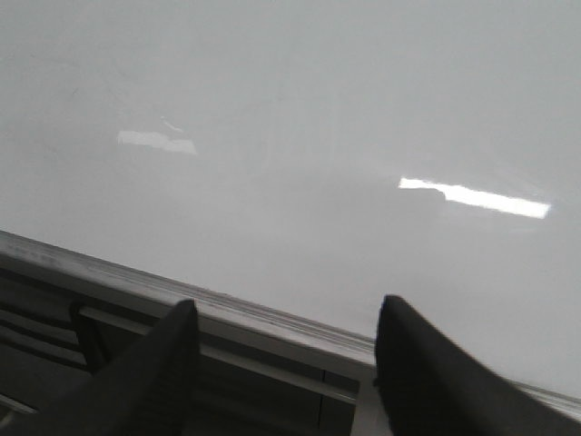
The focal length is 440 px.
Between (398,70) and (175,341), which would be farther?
(398,70)

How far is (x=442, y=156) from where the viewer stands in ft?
0.955

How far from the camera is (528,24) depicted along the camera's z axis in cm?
27.5

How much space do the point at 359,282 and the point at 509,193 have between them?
0.367ft

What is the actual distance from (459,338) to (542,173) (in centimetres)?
11.6

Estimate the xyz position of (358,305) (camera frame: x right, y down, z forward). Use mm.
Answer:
(44, 67, 308)

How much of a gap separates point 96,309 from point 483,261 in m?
0.387

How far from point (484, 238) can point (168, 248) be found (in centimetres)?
22.8

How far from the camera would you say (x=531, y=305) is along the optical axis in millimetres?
279

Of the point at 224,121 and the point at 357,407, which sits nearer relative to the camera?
the point at 224,121

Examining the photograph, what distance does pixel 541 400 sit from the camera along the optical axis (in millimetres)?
276

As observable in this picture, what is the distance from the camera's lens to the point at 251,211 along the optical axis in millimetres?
327

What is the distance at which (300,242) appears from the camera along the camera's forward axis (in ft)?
1.043

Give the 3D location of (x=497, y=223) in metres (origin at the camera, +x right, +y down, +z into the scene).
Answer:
(0.129, 0.010, 0.283)

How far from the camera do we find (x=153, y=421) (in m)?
0.076

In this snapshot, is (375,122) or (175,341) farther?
(375,122)

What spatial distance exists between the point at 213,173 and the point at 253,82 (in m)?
0.074

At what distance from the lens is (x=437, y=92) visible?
0.291m

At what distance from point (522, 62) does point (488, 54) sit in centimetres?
2.0

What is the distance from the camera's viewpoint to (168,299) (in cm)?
34.5

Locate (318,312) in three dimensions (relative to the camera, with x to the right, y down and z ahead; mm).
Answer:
(17, 74, 316)

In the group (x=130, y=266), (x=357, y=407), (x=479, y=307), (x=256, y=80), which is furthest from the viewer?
(x=357, y=407)

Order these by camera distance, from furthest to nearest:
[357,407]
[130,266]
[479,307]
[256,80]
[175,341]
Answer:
[357,407] > [130,266] > [256,80] > [479,307] > [175,341]
